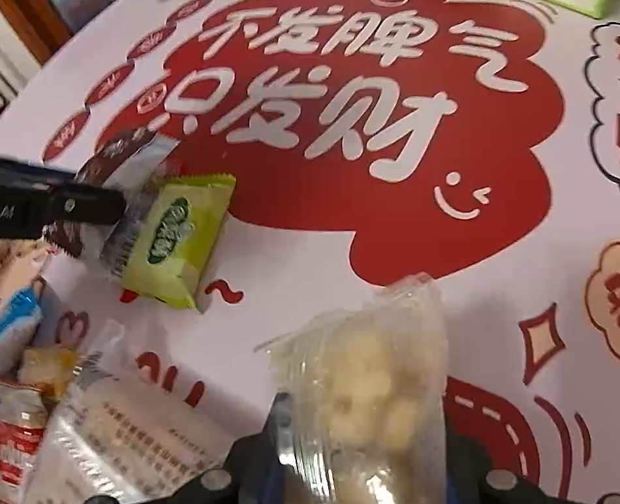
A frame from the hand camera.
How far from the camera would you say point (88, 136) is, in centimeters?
28.9
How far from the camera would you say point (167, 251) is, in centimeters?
17.6
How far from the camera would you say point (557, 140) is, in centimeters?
17.2
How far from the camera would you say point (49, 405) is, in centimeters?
15.2
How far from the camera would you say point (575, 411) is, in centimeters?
11.3
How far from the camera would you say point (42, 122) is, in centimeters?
35.0
